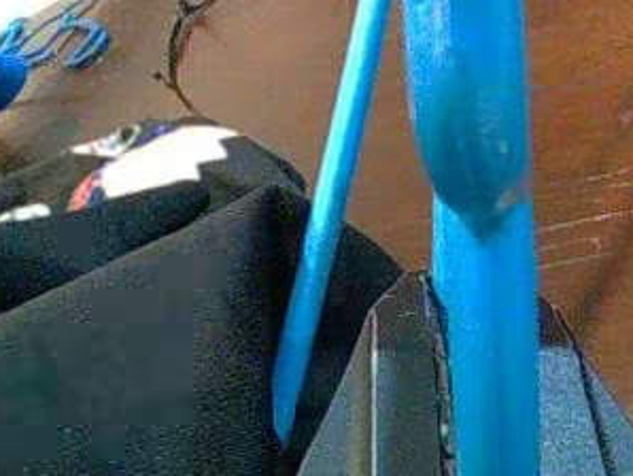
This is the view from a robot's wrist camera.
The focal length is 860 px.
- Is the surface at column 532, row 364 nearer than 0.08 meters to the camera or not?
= yes
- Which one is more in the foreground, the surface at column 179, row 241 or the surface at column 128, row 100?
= surface at column 179, row 241
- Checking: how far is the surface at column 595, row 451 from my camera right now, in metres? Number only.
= 0.074
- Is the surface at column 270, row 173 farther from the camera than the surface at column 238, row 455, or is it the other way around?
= surface at column 270, row 173
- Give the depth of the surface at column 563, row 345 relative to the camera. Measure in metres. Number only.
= 0.084
